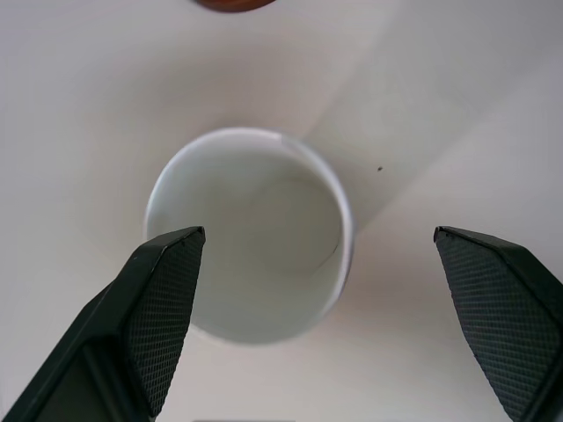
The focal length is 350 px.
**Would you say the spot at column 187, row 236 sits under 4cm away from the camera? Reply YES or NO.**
NO

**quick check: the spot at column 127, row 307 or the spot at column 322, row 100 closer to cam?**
the spot at column 127, row 307

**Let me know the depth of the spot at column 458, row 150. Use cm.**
18.3cm

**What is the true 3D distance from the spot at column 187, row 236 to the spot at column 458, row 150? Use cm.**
15.5cm

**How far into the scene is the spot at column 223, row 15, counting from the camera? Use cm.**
20.8cm

